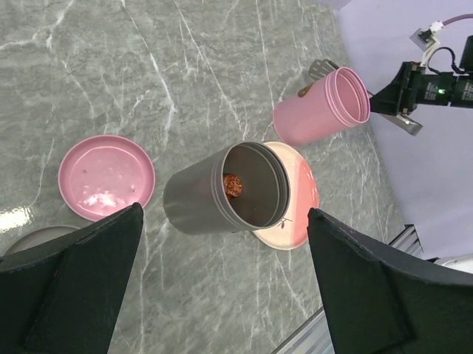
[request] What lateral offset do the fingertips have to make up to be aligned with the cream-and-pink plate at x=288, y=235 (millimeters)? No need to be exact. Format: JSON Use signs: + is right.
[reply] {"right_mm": 105}
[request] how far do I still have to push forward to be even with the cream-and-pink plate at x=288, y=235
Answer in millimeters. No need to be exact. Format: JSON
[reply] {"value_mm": 188}
